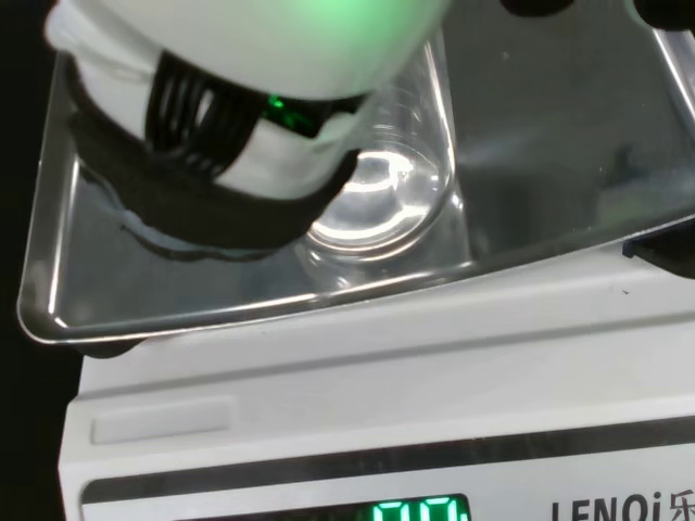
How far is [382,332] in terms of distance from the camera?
0.179 m

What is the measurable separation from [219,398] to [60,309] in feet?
0.164

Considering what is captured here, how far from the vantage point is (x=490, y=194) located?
0.579ft

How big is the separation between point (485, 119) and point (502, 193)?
25 millimetres

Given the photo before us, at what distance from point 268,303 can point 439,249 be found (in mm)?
47

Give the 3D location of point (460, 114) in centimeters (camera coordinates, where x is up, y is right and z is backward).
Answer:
(4.2, 3.1, -18.9)

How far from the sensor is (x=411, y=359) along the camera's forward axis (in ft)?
0.573

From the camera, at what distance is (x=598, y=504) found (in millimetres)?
157

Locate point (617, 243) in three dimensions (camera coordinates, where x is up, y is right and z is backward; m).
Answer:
(0.005, 0.070, -0.176)

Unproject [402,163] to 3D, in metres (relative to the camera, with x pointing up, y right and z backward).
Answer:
(0.028, 0.015, -0.187)

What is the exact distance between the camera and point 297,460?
0.171 metres

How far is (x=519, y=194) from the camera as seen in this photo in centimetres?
17.4

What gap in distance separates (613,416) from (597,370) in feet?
0.037

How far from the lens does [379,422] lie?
0.556ft

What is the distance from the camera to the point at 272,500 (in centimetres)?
17.0

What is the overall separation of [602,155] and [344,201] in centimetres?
6.8

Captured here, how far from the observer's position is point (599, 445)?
0.158 metres

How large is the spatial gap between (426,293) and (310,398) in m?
0.042
